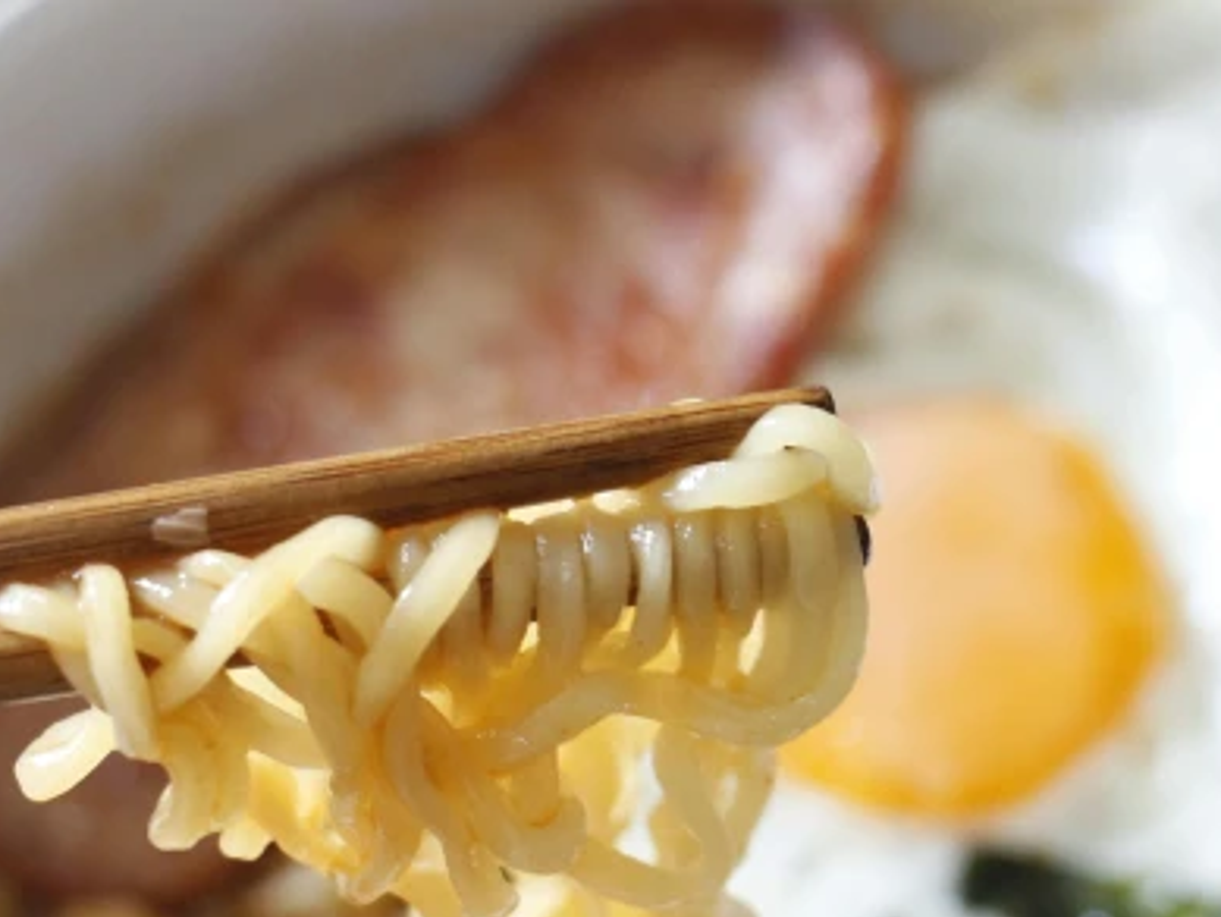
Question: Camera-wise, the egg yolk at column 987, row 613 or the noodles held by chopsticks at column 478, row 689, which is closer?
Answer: The noodles held by chopsticks is in front.

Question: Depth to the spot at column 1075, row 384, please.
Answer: It's roughly 27.7 centimetres from the lens.

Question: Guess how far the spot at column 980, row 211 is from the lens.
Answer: Close to 27.9 centimetres.

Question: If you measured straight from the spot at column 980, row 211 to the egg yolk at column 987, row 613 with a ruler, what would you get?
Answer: Straight line: 3.7 centimetres.

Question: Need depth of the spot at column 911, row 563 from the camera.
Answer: About 27.1 centimetres.

